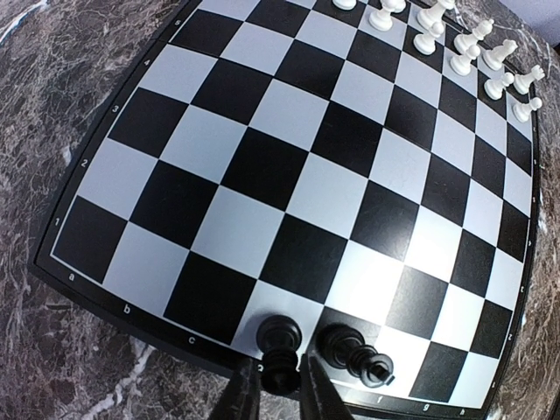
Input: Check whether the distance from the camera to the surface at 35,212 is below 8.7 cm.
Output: No
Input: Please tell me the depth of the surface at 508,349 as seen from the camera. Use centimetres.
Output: Around 13.4 cm
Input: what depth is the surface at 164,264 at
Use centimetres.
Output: Around 12.2 cm
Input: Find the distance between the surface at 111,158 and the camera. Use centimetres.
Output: Around 12.8 cm
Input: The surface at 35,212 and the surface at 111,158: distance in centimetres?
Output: Around 6.3 cm
